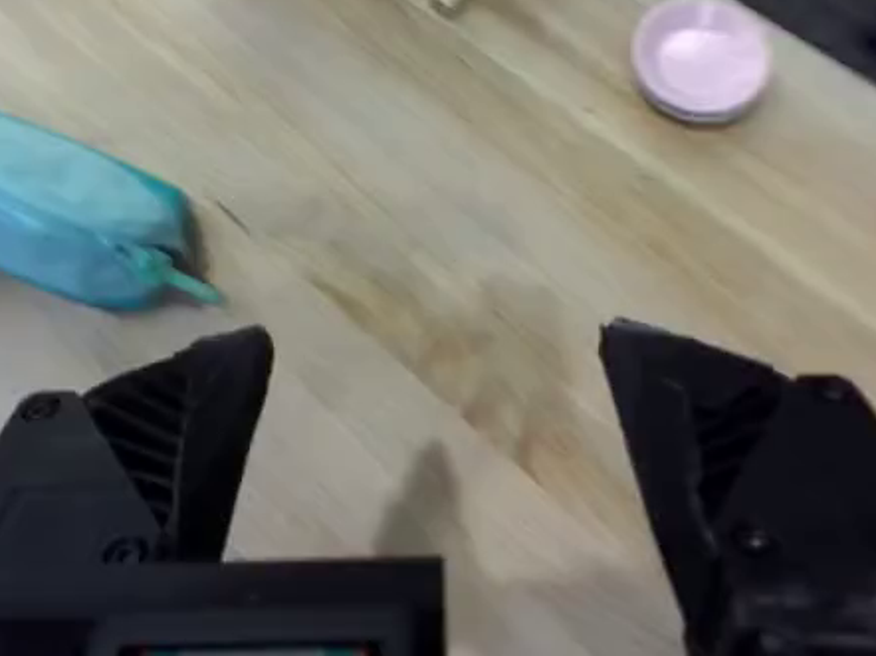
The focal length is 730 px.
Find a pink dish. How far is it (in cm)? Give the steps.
Position in the image: (698, 44)
Opposite edges: (633, 60), (769, 60)
Size in the image = 769 - 633 = 136 px
Real size ≈ 7.8 cm
Depth = focal length × real size / size in the image = 730 × 7.8 / 136 = 41.9 cm
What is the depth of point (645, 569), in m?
0.36
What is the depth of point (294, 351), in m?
0.41
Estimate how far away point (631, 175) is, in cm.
42.7
